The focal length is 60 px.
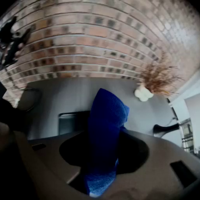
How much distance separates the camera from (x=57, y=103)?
22.2 centimetres

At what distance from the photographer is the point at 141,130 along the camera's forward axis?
0.230 metres

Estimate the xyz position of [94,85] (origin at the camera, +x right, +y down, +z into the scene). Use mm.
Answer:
(-29, -80, 316)

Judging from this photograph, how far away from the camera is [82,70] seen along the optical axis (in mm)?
419

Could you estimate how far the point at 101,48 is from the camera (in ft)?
0.989

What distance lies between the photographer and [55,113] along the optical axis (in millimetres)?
201

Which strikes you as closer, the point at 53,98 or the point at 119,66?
the point at 53,98

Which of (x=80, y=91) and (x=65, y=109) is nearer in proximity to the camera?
(x=65, y=109)

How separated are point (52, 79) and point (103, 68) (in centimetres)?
36.4

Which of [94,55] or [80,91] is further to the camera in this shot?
[94,55]

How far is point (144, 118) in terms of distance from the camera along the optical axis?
0.269 m

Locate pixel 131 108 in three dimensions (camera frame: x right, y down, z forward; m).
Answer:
(0.166, 0.047, 0.286)

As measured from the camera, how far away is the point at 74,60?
33.9 centimetres

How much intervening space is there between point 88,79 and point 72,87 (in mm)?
104

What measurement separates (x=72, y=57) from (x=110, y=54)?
25.9 centimetres

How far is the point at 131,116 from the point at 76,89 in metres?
0.301

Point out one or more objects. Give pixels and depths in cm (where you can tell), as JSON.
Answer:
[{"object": "blue cloth", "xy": [104, 125]}, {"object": "tray", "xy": [71, 121], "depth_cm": 19.9}]

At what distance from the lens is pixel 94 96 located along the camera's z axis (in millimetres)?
277
